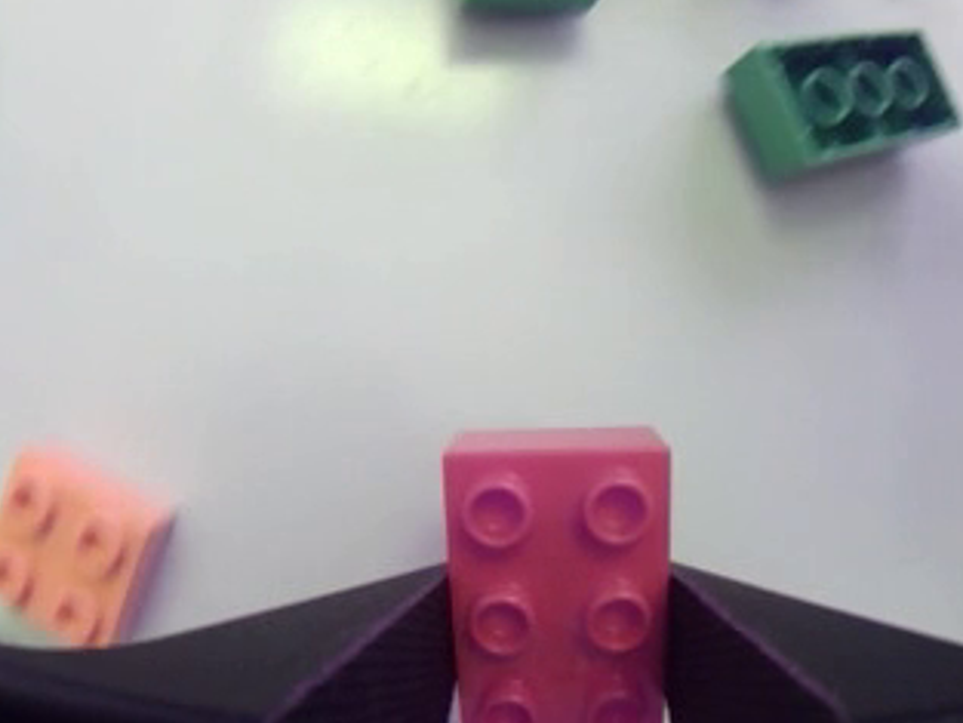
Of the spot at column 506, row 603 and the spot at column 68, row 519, the spot at column 506, row 603 is higher.
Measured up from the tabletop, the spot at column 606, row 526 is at 5.6 cm.
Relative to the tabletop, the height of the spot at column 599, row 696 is 5.3 cm.
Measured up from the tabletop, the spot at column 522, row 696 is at 5.2 cm.
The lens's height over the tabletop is 14.3 cm.
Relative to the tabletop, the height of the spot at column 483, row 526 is 5.2 cm.
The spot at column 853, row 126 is 1.6 cm above the tabletop.
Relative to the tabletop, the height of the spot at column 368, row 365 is 0.0 cm.
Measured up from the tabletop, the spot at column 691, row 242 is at 0.0 cm.
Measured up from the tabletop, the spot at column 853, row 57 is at 1.7 cm.
